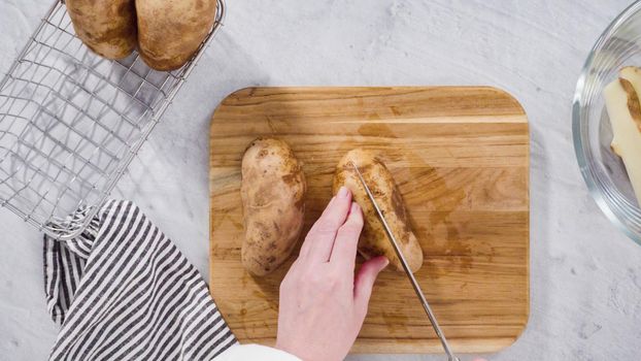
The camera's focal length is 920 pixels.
What's the wooden cutting board's width in cm? Return JSON.
Answer: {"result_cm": 36.7}
How long is the raw potato at (270, 204) from one end to the other in cm? Return JSON.
Answer: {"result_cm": 14.2}
To pick up the raw potato at (270, 204), how wide is it across in cm? Return JSON.
Answer: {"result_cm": 6.6}
Estimate the camera's range to the raw potato at (270, 204). Give it in cm. Return JSON.
Answer: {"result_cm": 96.4}
Find the distance between the wooden cutting board and the camera. Give it in cm. Return JSON.
Answer: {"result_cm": 102.4}
